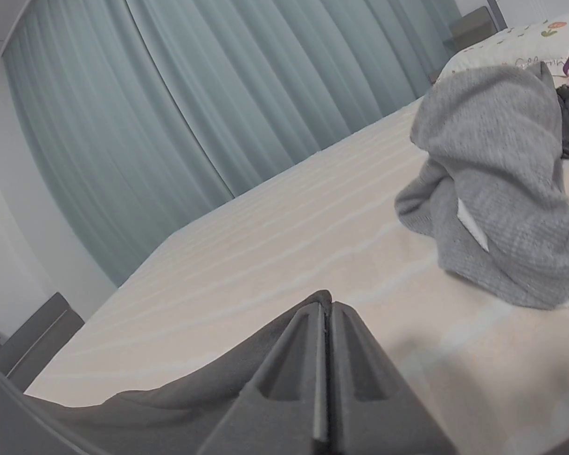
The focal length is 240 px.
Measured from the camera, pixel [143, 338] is 380 mm away.
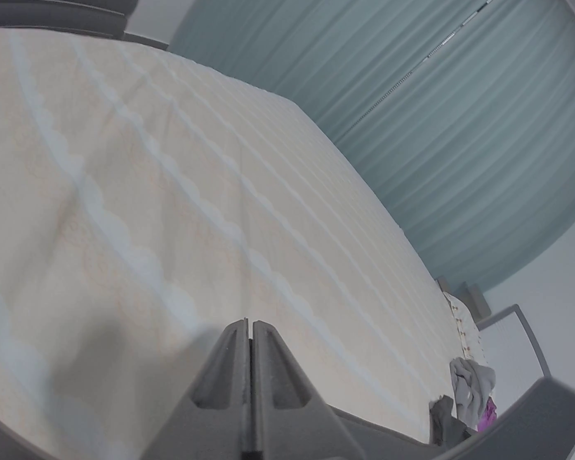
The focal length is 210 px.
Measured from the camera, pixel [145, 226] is 114 mm away.
